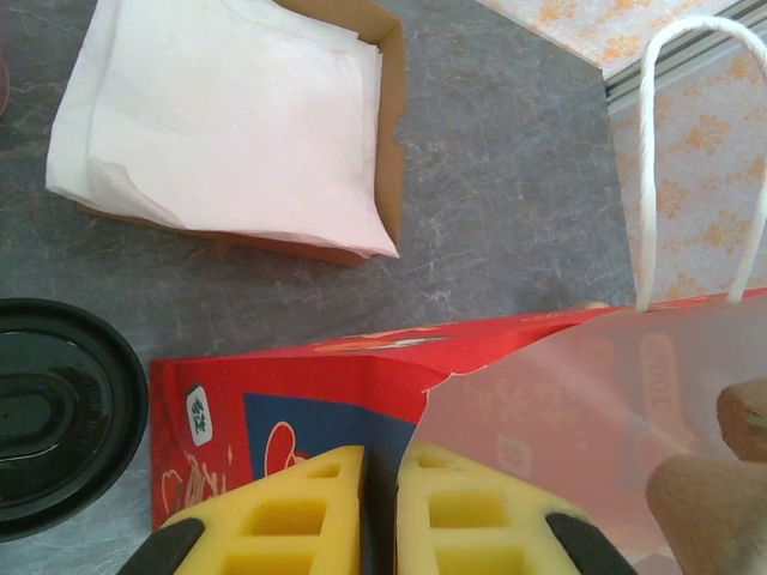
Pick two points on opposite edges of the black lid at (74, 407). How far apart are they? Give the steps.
True size ≈ 8.0 cm
Edges: (74, 307), (74, 513)
Size in pixels = 513 − 307 = 206 px
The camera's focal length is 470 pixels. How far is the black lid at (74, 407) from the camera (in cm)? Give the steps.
Depth = focal length × true size / size in pixels = 470 × 8.0 / 206 = 18.3 cm
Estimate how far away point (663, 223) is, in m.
0.683
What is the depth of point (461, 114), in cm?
51.4
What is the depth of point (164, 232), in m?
0.322
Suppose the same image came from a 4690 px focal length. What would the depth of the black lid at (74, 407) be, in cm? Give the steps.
Depth = focal length × true size / size in pixels = 4690 × 8.0 / 206 = 182.1 cm
